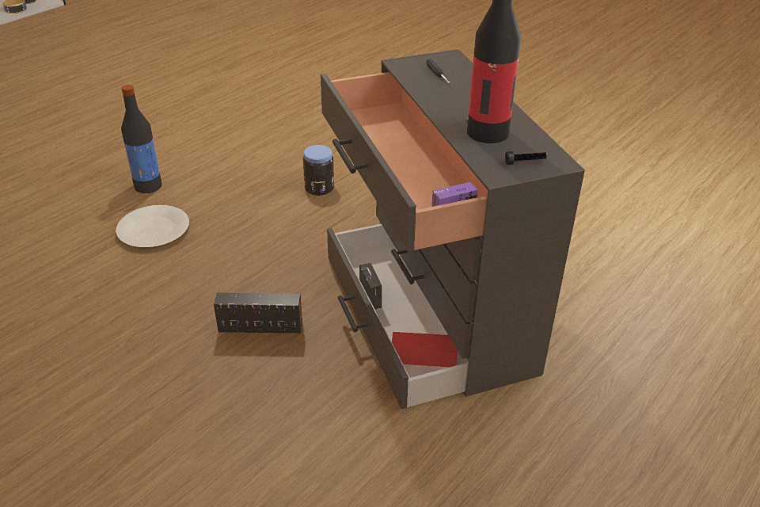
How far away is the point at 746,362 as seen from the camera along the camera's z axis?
165.1 centimetres

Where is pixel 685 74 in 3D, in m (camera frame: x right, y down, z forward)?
(1.094, -0.641, 2.757)

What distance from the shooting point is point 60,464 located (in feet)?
4.696

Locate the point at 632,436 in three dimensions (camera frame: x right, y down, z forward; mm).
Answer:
(490, 354, 1495)

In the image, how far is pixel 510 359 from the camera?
154.4cm

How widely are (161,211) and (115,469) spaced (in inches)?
31.88

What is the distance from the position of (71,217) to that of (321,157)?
0.678 metres

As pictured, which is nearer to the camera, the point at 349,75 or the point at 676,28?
the point at 349,75

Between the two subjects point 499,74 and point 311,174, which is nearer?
point 499,74

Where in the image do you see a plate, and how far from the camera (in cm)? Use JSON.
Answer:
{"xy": [152, 226], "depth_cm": 200.8}

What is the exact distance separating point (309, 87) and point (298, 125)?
0.266 metres

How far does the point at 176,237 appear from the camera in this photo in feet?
6.416

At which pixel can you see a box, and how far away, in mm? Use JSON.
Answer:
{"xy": [371, 284], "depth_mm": 1719}

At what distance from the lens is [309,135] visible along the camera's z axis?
2.389m

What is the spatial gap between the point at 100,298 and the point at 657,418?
1248 mm

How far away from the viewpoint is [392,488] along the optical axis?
1.398 meters

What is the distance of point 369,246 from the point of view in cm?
191.6

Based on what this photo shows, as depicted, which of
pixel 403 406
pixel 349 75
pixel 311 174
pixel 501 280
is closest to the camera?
pixel 501 280

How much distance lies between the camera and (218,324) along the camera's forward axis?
169.3 cm
